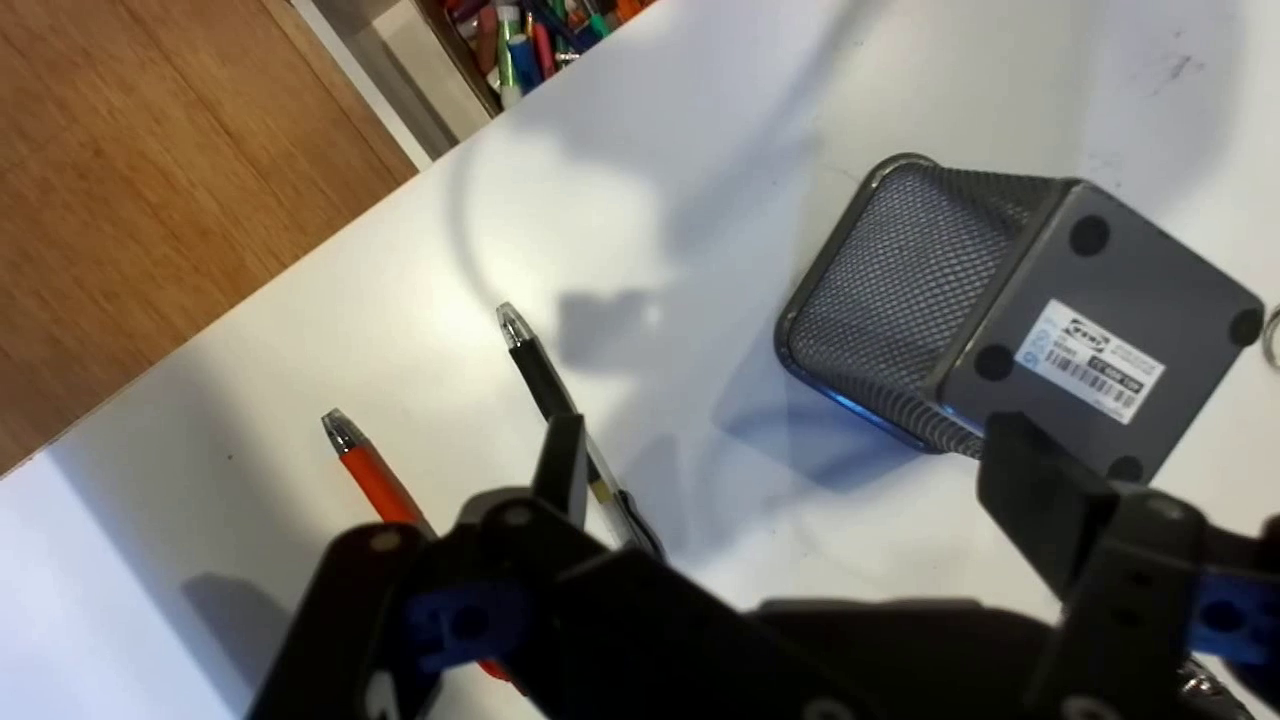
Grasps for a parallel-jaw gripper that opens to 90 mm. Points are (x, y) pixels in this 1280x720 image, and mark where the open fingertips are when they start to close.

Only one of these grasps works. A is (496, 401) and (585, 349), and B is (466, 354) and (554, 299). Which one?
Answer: A

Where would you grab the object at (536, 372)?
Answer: [[491, 374], [568, 335]]

